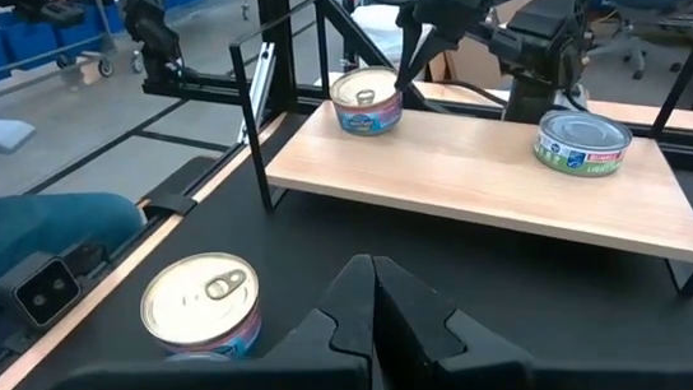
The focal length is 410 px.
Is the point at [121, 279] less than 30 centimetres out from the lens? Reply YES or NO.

NO

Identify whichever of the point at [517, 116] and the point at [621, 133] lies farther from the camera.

the point at [517, 116]

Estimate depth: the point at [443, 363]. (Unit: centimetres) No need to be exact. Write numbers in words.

six centimetres

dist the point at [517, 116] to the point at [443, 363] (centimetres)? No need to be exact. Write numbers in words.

fifty-five centimetres

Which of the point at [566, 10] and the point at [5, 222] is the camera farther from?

the point at [5, 222]

